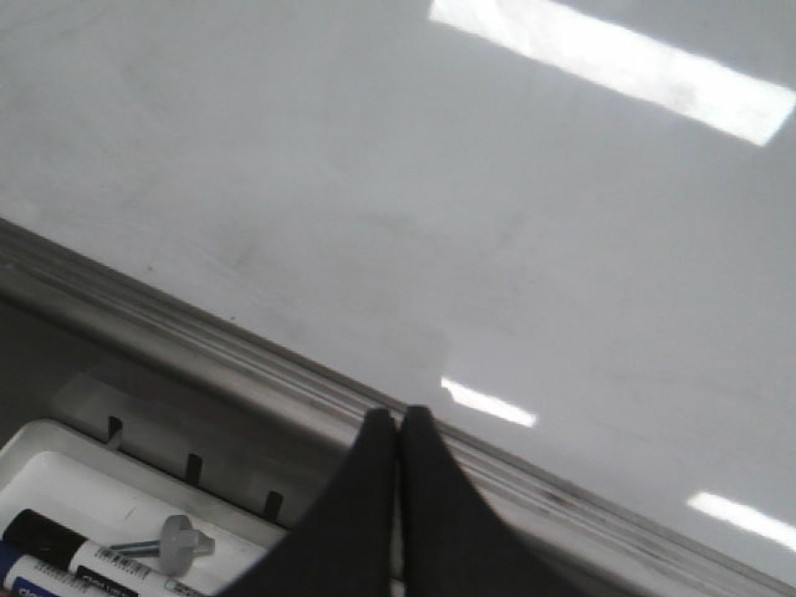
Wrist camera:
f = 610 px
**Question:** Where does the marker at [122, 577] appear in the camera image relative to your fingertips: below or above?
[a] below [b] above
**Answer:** [a] below

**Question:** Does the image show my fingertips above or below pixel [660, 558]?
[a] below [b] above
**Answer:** [b] above

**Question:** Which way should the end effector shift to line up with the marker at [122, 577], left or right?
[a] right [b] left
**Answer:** [b] left

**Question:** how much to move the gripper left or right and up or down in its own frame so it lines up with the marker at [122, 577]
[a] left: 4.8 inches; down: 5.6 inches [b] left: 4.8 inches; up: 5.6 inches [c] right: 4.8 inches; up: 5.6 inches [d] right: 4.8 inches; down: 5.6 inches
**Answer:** [a] left: 4.8 inches; down: 5.6 inches

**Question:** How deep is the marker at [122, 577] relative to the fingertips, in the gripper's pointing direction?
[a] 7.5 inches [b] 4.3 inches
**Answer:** [b] 4.3 inches

